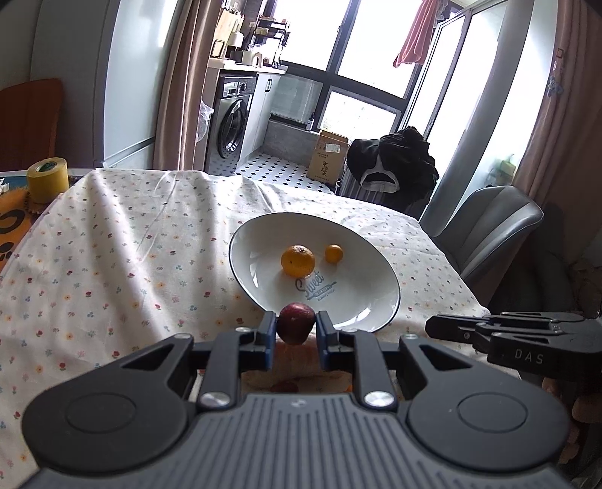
<question>Which object has the greater depth, the dark red fruit at <297, 318> or the small orange fruit at <297, 260>?
Options: the small orange fruit | the dark red fruit</question>
<answer>the small orange fruit</answer>
<question>is the small orange fruit at <297, 260> over 6cm wide
Options: Yes | No</question>
<answer>No</answer>
